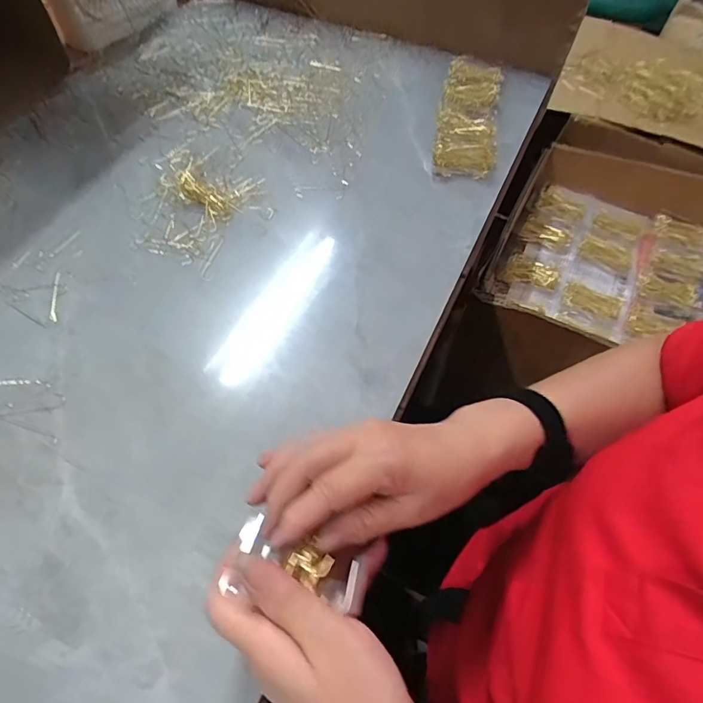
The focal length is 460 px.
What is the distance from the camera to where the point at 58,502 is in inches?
12.96

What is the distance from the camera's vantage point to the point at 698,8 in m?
1.250

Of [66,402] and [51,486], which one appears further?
[66,402]

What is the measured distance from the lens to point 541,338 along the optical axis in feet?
1.853

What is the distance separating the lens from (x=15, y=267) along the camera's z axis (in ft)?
1.463

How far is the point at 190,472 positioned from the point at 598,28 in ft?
3.434

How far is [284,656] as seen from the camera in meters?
0.215

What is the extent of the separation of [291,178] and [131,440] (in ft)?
1.066

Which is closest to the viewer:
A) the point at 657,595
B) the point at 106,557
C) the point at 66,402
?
the point at 657,595

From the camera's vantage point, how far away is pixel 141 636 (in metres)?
0.287

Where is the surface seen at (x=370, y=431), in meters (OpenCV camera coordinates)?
(0.011, 0.048, 0.276)

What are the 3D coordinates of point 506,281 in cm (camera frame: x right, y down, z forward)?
(22.0, -9.9, 65.4)

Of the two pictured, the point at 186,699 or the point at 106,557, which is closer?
the point at 186,699

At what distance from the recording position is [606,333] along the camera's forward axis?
589 millimetres

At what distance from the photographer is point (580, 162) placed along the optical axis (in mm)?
701

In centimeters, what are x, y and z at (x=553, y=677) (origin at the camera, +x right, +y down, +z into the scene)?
(9.9, 16.0, 22.6)

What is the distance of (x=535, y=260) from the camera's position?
66.6cm

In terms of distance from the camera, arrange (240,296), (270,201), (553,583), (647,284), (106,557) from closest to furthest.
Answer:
(553,583) < (106,557) < (240,296) < (270,201) < (647,284)

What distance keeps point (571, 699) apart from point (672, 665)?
0.047 m

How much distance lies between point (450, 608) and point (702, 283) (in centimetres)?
56.5

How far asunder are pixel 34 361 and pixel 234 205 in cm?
24.0

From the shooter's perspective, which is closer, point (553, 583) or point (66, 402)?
point (553, 583)

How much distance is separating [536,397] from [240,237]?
32.3cm
